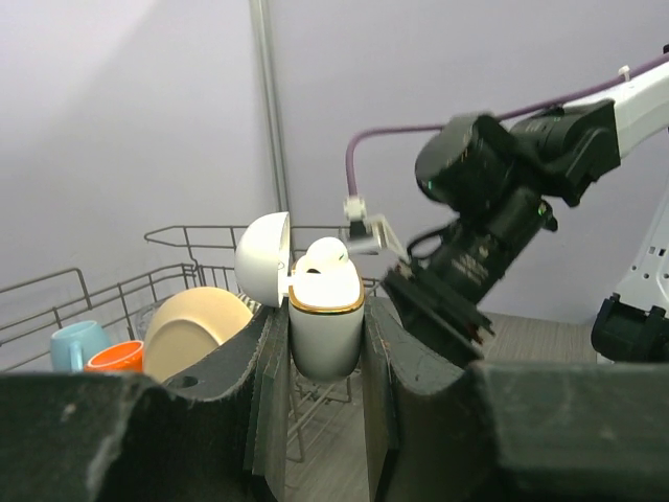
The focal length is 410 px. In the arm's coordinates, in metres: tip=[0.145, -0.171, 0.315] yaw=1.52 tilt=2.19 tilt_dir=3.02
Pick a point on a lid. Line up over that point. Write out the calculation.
Lid: at (263, 248)
Going straight down, the gripper lands at: (326, 303)
Error right in the image ≈ -0.015 m
Error up in the image ≈ -0.026 m, after correcting for the viewing angle (in raw pixels, the point is above the landing spot)
Image right, in the arm's axes = (cos(yaw), sin(yaw)) = (cos(1.52), sin(1.52)) = (0.051, 0.999)
Image up, in the arm's axes = (-sin(yaw), cos(yaw)) = (-0.999, 0.051)
Move = error right × image right + error up × image up = -0.015 × (0.051, 0.999) + (-0.026) × (-0.999, 0.051) = (0.025, -0.016) m
Target = tip + move = (0.145, -0.171) + (0.025, -0.016) = (0.170, -0.187) m
Length of the move = √(0.025² + (-0.016)²) = 0.030 m
Lined up to begin with (within 0.02 m)? 0.030 ≥ 0.02, so no
